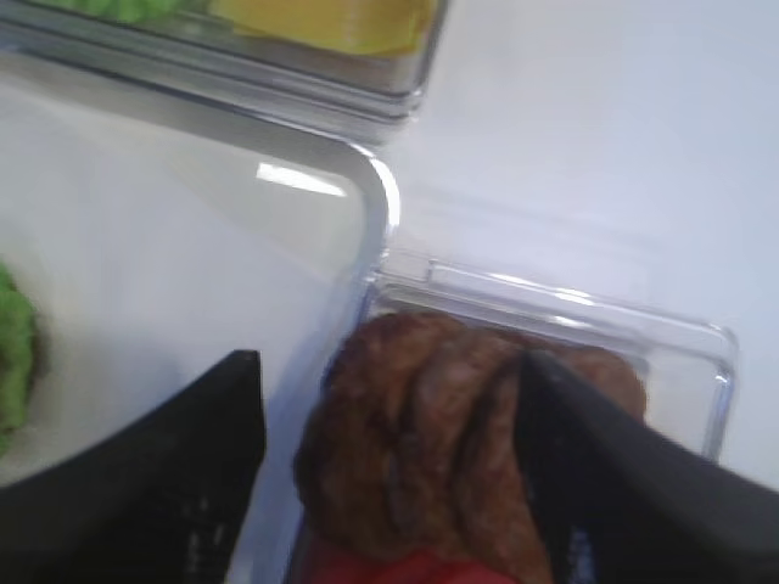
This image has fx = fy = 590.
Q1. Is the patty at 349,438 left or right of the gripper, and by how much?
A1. That's 1.3 centimetres to the left.

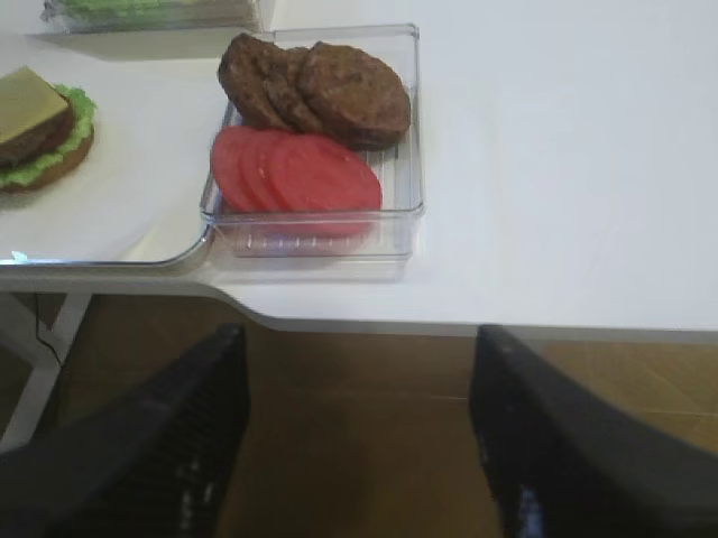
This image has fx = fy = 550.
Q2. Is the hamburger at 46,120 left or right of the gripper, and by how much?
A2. That's 22.0 centimetres to the left.

